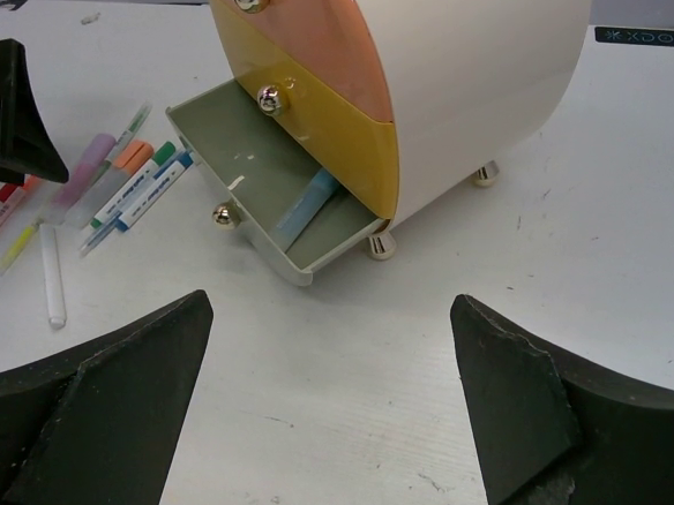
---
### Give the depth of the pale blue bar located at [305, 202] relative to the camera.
~39.1 cm.

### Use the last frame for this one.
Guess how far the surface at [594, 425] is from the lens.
~6.6 cm.

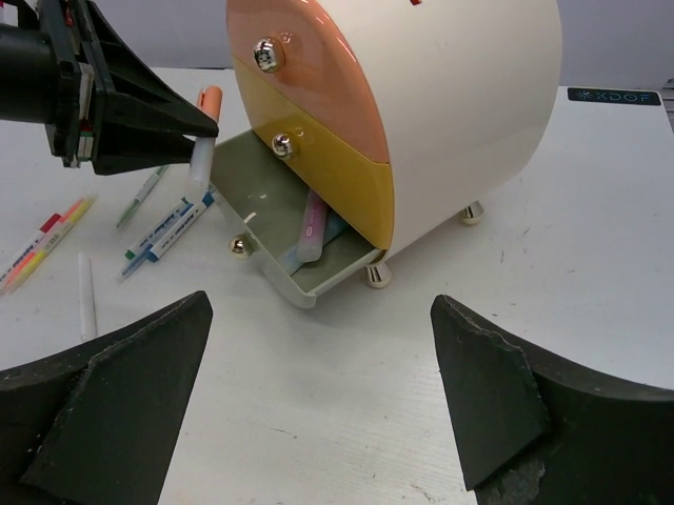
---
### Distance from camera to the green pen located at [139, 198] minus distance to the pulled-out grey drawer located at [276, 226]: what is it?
~9.7 cm.

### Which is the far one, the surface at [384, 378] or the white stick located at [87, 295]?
The white stick located at [87, 295].

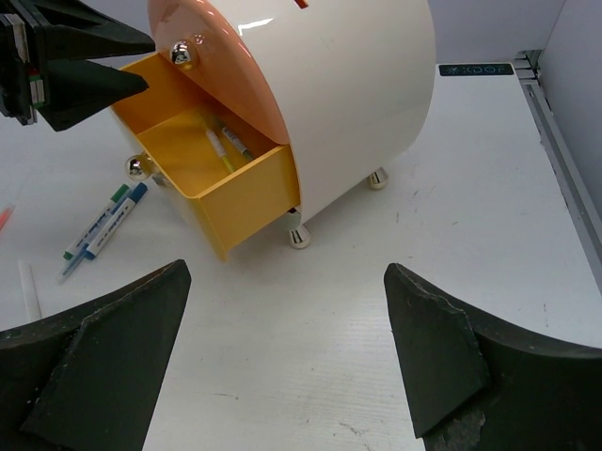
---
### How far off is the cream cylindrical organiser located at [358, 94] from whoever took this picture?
~28.3 cm.

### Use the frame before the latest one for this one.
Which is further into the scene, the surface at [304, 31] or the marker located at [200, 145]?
The marker located at [200, 145].

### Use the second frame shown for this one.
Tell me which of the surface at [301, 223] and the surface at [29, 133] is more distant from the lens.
The surface at [29, 133].

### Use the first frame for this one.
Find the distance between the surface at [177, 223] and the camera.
~44.6 cm.

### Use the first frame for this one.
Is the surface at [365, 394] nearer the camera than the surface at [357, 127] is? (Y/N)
N.

